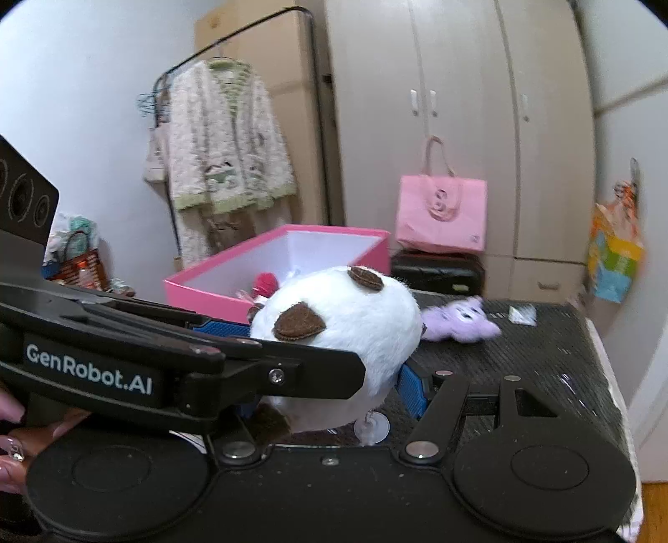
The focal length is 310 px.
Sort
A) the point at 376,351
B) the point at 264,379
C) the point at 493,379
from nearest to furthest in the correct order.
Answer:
the point at 264,379 < the point at 376,351 < the point at 493,379

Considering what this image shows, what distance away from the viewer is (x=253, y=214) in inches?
54.17

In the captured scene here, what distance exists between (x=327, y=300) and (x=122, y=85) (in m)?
1.763

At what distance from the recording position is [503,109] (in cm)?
86.6

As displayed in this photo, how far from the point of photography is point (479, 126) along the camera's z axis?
3.051ft

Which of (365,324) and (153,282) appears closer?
(365,324)

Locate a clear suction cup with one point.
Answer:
[373, 428]

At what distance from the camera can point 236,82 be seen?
3.390 feet

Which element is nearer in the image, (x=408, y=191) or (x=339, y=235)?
(x=339, y=235)

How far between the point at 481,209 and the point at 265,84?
3.710 feet

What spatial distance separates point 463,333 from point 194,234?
3.380ft

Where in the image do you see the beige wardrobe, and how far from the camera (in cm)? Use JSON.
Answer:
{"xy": [459, 104], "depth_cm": 92.4}

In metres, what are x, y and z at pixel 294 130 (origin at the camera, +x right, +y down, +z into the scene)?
(-0.158, -0.735, 1.295)

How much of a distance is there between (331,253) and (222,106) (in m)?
0.883

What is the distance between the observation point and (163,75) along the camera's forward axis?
3.706 feet

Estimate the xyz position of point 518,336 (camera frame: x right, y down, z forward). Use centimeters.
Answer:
(26.2, 6.5, 37.2)

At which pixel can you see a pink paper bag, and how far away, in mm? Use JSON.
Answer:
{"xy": [442, 213], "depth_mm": 1010}

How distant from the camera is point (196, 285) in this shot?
1.332ft

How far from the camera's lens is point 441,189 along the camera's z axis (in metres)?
1.011

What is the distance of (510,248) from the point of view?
1.067m
